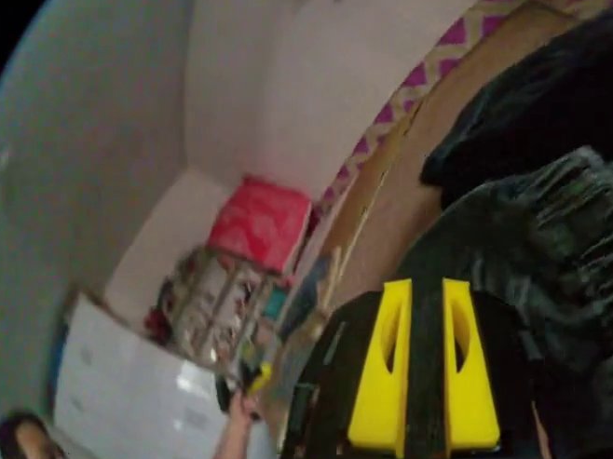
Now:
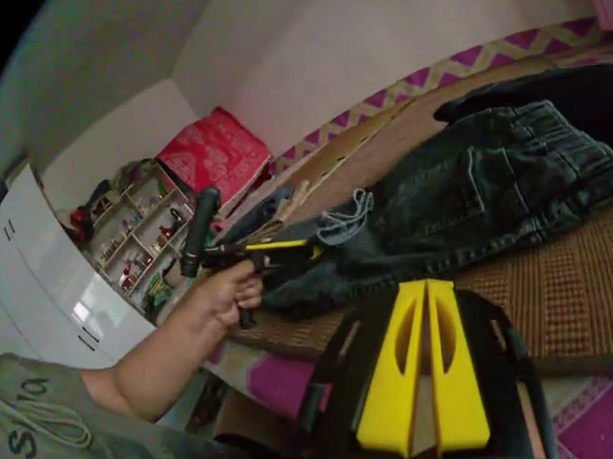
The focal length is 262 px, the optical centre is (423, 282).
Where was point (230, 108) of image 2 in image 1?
[257, 171]
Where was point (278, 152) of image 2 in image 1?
[317, 196]
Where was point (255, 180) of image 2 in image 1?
[306, 229]
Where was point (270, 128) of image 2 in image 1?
[302, 177]
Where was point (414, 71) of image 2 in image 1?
[408, 73]
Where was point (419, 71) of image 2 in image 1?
[414, 70]
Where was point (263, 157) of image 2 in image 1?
[305, 206]
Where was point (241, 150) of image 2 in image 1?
[283, 207]
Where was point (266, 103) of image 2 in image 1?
[287, 157]
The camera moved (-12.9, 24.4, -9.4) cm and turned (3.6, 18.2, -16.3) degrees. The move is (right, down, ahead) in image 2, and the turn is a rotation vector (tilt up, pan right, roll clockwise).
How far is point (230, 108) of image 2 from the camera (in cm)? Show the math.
Match in image 1: (257, 171)
Lens distortion: too large to triangulate
Estimated depth ≈ 259.7 cm
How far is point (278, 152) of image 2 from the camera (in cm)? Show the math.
Match in image 1: (317, 196)
Lens distortion: too large to triangulate
Estimated depth ≈ 308.9 cm
